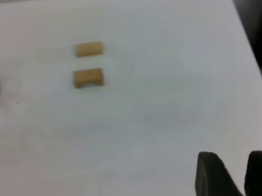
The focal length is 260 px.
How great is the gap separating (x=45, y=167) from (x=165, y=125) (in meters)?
0.204

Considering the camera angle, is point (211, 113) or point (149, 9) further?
point (149, 9)

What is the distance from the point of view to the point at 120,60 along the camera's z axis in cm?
50.7

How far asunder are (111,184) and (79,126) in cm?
11.2

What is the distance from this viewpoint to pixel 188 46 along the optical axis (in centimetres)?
51.8

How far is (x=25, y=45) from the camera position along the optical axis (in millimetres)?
535

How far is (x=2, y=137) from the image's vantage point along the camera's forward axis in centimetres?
43.9

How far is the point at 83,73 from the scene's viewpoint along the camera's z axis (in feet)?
1.551

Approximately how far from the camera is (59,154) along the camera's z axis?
0.420 m

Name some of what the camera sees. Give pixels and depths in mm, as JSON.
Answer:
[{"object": "arch", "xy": [88, 77], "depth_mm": 470}, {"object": "bar", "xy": [88, 49], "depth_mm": 521}]

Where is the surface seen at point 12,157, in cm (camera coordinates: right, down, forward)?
(-19.0, 9.7, 42.1)

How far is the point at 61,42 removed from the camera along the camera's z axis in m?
0.536

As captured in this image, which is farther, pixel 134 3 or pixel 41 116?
pixel 134 3

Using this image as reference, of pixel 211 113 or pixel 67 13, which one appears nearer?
pixel 211 113

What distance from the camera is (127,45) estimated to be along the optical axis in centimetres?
52.3

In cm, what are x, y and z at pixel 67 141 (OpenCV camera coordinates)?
(-10.4, 7.2, 43.0)

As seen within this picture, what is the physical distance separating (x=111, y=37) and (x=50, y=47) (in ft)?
0.416

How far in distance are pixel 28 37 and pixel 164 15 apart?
0.947 feet
